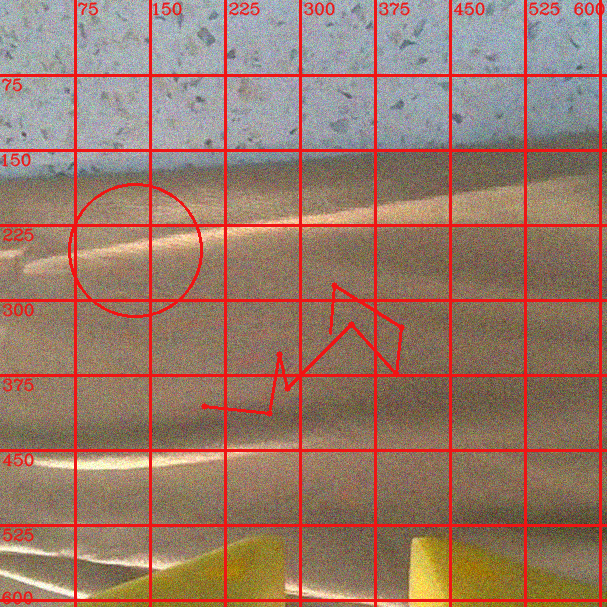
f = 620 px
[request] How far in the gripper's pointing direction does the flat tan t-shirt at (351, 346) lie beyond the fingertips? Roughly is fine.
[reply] The gripper's remaining advance to be level with the flat tan t-shirt at (351, 346) is 78 mm.
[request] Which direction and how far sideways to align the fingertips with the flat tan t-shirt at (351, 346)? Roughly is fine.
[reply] I need to move sideways to line up with the flat tan t-shirt at (351, 346), and the move is 2 mm to the right.
